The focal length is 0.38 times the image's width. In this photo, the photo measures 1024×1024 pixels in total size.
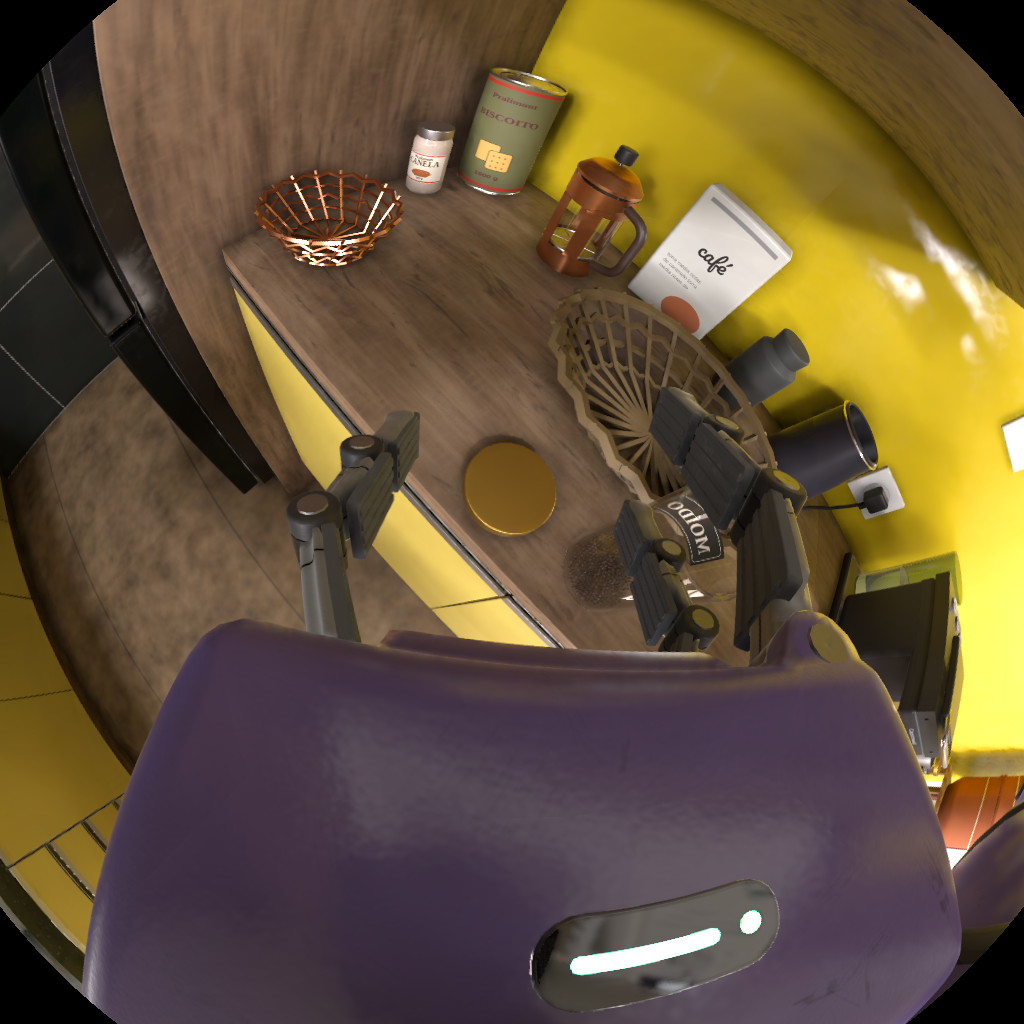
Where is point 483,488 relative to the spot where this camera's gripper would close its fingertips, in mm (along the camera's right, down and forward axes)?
(-31, -2, 177)

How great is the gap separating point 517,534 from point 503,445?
8.0cm

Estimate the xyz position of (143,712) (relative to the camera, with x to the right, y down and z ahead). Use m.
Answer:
(-1.189, 0.647, 0.729)

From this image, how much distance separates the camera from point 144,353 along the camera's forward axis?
0.38m

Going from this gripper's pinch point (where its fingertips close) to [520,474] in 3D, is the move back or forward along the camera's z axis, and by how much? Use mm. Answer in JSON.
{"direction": "forward", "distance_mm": 191}

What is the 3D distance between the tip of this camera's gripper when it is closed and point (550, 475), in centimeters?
20.3

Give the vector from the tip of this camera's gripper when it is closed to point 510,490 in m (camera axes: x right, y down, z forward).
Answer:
(-0.009, -0.001, 0.184)

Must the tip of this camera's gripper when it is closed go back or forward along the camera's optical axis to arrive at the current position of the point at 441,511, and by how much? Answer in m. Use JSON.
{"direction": "forward", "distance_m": 0.181}

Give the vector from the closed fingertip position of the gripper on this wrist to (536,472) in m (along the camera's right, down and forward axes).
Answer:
(0.014, -0.018, 0.197)

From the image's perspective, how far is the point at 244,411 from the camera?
610 mm

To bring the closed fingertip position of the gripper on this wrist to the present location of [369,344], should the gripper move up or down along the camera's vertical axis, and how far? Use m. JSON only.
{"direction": "up", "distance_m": 0.145}

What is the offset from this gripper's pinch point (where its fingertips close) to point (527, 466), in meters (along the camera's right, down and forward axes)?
(0.006, -0.023, 0.196)

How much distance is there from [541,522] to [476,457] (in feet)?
0.26

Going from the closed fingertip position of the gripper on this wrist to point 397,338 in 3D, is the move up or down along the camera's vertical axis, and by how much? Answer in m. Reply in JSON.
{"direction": "up", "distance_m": 0.155}

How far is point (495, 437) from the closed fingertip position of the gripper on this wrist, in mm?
214

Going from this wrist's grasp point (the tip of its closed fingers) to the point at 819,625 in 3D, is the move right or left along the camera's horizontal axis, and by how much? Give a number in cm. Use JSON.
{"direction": "right", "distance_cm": 3.6}

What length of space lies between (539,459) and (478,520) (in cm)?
8.0

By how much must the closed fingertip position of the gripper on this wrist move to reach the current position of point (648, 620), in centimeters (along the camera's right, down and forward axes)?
(4.1, 5.6, -1.6)

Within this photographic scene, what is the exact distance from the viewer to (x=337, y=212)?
0.37m

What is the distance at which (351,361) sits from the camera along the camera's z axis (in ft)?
1.07
